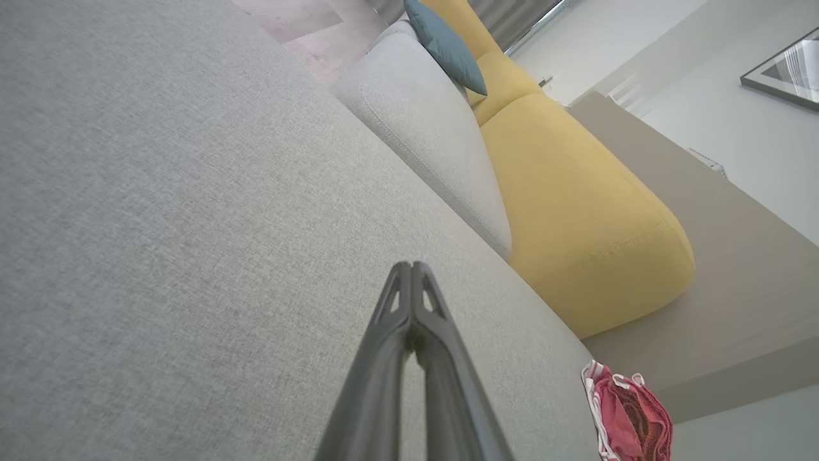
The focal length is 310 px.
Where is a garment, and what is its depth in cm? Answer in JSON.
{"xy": [630, 416], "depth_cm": 43.2}
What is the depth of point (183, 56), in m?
0.227
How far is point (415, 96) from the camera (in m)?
0.740
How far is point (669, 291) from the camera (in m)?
0.743
